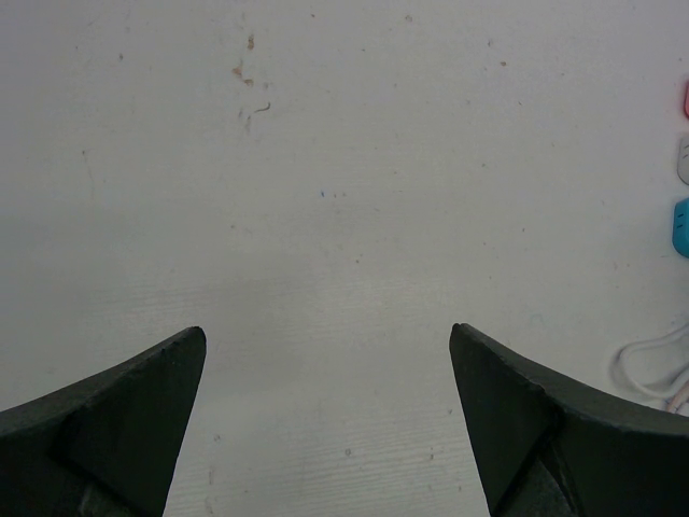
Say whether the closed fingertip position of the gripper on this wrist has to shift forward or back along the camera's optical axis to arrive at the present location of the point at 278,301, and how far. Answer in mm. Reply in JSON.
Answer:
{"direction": "forward", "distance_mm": 169}

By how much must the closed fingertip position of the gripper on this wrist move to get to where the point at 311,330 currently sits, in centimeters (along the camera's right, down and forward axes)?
(-2.2, 2.7, 16.9)

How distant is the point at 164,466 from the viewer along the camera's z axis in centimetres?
11.3

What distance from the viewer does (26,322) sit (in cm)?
27.6

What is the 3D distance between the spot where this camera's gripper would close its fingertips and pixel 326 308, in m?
0.177

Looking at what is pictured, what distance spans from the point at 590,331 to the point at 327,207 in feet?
0.850

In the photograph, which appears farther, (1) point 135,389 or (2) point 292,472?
(2) point 292,472

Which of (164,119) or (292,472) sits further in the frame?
(164,119)

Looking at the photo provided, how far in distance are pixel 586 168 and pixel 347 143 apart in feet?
0.814

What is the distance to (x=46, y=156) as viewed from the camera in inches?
12.03

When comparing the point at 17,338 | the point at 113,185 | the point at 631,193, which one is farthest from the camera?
the point at 631,193

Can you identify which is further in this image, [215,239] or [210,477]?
[215,239]

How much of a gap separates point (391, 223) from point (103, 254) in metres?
0.220

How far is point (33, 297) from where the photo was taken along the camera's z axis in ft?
0.920

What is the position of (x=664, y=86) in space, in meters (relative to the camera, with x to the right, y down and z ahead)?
(0.363, -0.203, 0.481)

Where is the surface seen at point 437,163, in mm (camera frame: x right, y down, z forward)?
(78, -90, 382)

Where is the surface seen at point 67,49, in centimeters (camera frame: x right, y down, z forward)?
(-22.7, -17.0, 33.1)

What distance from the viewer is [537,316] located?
365 mm

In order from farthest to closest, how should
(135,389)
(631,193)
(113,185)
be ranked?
(631,193)
(113,185)
(135,389)

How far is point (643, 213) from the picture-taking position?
1.390 ft

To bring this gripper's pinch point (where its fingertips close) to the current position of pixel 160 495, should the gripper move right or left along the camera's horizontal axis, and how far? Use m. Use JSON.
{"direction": "left", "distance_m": 0.043}

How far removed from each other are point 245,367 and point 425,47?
34.4 centimetres

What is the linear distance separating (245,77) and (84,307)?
0.738 ft

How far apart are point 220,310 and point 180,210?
83 millimetres

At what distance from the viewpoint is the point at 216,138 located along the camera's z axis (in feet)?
1.114

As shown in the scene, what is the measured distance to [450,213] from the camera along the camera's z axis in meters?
0.371

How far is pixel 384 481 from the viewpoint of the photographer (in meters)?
0.302
